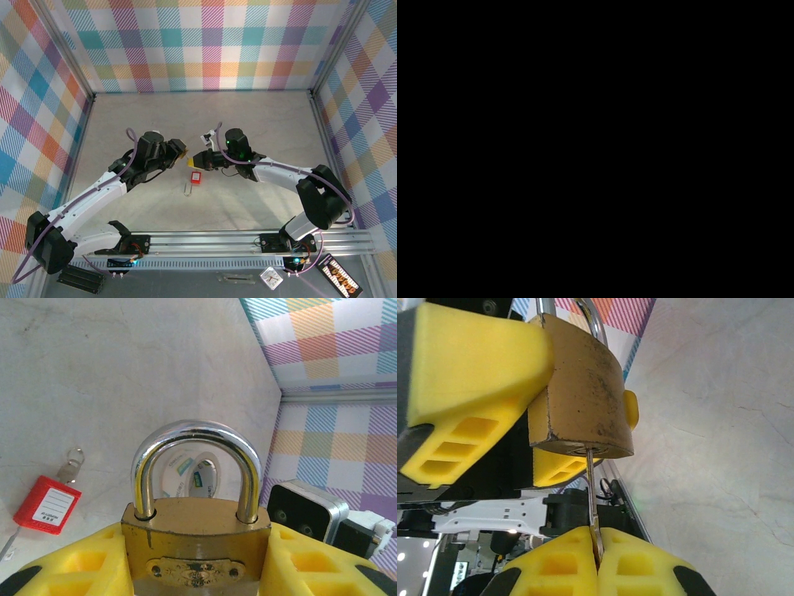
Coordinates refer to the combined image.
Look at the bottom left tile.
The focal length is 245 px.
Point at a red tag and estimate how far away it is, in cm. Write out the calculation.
Location: (47, 505)
Opposite edges: (27, 496), (67, 519)
Size in pixels = √((67 − 27)² + (519 − 496)²) = 46 px
Real size ≈ 4.2 cm
Distance = focal length × real size / size in pixels = 245 × 4.2 / 46 = 22.4 cm
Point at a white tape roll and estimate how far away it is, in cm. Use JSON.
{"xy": [201, 475], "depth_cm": 43.1}
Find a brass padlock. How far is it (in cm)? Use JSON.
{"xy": [195, 547], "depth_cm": 7.4}
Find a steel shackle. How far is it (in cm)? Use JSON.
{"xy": [195, 431], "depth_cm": 7.3}
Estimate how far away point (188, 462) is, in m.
0.359
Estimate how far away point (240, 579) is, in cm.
8.0
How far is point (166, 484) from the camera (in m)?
0.367
